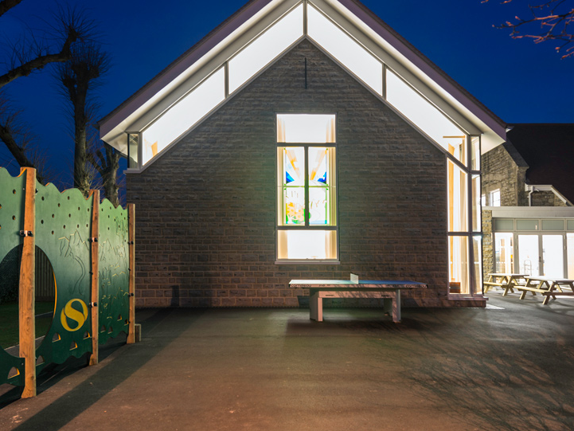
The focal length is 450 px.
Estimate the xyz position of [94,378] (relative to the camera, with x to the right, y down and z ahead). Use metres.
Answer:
(-2.18, 1.85, 5.26)

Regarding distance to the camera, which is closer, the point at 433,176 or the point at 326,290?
the point at 326,290

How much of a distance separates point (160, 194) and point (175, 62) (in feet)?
10.1

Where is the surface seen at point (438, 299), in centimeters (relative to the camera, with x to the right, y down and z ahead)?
(368, 202, 1070)

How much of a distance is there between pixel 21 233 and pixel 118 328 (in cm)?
255

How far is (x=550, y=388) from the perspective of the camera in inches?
181

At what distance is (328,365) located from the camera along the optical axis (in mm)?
5617

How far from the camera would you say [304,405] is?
421cm

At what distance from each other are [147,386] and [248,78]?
26.7 ft

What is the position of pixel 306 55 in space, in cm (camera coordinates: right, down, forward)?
(49, -401, 1110)

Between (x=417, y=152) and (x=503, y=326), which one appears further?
(x=417, y=152)

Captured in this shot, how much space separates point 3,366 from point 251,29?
354 inches

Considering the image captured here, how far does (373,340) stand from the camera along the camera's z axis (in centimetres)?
707

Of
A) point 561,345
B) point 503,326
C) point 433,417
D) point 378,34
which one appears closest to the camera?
point 433,417

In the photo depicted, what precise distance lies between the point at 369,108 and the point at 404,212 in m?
2.70

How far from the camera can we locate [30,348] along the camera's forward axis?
470 cm

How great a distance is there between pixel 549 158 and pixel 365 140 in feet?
43.0

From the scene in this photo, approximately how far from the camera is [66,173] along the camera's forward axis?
24417 mm

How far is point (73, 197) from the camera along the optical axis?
562 cm

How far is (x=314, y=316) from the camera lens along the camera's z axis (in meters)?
8.97

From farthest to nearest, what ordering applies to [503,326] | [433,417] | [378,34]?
[378,34] > [503,326] > [433,417]

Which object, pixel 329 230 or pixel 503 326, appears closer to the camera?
pixel 503 326

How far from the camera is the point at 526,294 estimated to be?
14327mm
